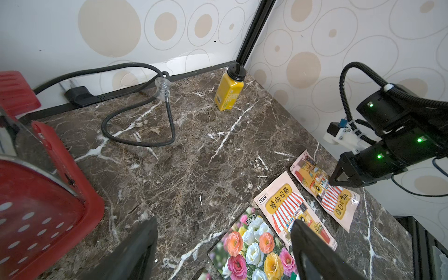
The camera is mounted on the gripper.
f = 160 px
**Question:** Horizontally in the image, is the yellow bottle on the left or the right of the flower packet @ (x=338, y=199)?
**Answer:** left

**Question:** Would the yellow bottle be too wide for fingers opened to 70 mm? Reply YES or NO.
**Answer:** NO

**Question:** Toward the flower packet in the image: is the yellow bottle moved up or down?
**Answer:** down

